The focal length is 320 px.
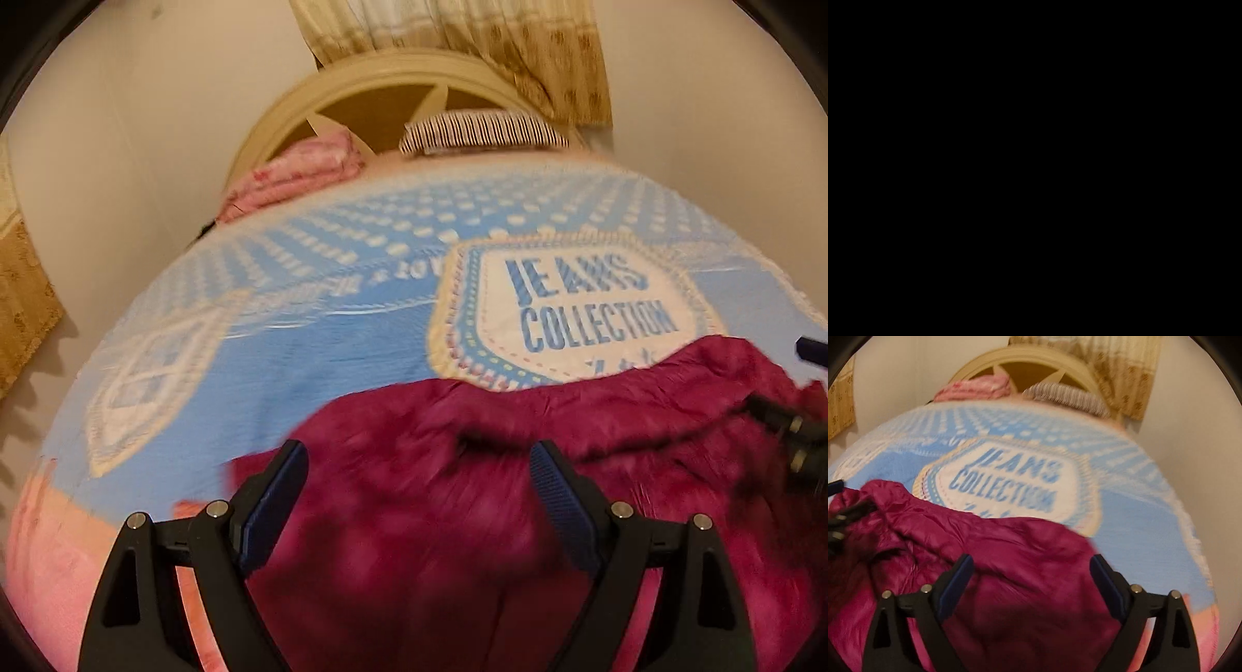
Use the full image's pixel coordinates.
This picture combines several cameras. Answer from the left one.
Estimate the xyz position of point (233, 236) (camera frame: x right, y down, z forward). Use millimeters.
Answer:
(-519, -339, 754)

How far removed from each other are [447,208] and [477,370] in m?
0.398

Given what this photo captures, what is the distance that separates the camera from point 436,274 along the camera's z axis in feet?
1.180

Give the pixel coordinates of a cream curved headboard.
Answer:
[374,87]

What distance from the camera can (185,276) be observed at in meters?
0.633

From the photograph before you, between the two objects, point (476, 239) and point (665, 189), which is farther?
point (665, 189)

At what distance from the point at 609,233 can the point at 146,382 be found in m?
0.702

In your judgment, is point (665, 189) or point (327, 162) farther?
point (327, 162)

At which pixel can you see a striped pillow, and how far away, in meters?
(482, 130), 0.938 meters

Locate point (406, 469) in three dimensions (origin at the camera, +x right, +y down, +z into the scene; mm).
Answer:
(-6, 58, 154)

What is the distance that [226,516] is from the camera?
6.3 cm

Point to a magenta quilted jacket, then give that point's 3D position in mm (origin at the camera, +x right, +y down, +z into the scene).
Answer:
(441, 542), at (10, 83, 125)

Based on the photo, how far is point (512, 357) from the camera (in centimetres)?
24.9

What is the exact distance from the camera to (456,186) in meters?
0.638

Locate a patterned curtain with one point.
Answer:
(544, 53)

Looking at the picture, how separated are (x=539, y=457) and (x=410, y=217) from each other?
20.14 inches

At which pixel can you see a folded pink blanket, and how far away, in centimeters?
(295, 176), 93.8 centimeters

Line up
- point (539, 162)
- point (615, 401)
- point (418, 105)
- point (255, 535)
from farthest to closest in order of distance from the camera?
1. point (418, 105)
2. point (539, 162)
3. point (615, 401)
4. point (255, 535)

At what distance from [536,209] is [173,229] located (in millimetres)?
2037

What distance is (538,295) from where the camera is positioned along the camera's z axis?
0.982 feet

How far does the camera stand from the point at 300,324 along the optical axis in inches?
13.01

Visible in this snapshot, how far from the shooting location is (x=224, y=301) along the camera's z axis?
0.434 m
